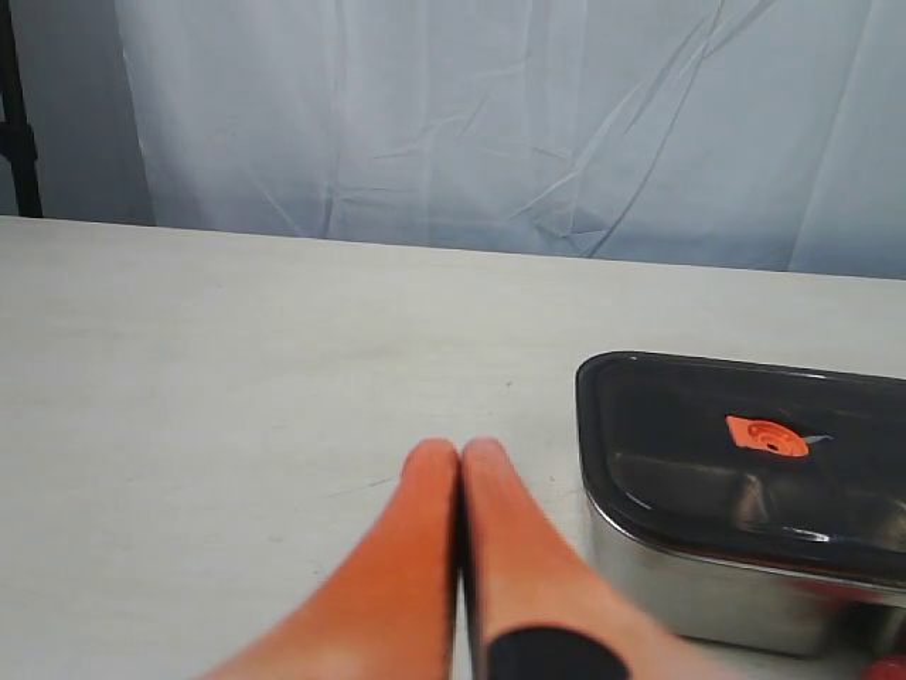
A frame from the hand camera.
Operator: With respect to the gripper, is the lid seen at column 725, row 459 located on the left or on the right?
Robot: Right, I think.
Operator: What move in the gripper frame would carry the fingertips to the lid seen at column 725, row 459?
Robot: It's 12.4 cm to the right, 10.7 cm down and 17.7 cm forward.
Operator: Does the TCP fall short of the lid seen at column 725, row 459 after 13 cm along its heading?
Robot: Yes.
